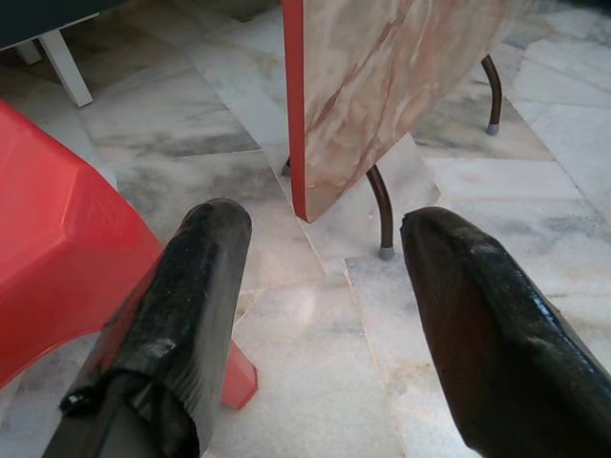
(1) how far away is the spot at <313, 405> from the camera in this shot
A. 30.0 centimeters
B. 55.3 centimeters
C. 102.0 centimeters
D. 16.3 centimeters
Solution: B
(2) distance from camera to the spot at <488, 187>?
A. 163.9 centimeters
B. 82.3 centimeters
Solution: B
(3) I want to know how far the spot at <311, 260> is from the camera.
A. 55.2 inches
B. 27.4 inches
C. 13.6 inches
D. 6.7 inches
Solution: B
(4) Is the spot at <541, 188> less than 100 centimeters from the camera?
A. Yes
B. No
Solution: A
